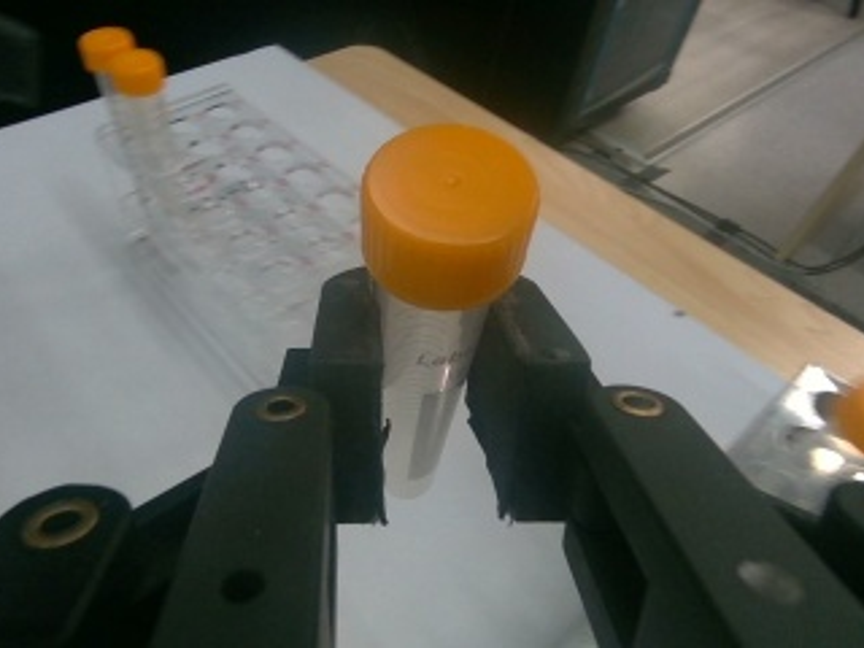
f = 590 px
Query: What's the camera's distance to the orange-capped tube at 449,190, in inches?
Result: 2.6 inches or so.
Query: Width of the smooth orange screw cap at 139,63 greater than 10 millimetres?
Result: Yep.
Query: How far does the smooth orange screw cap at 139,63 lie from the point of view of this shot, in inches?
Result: Depth: 9.5 inches.
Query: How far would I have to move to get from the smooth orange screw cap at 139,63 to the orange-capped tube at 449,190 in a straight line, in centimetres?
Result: Roughly 22.5 centimetres in a straight line.
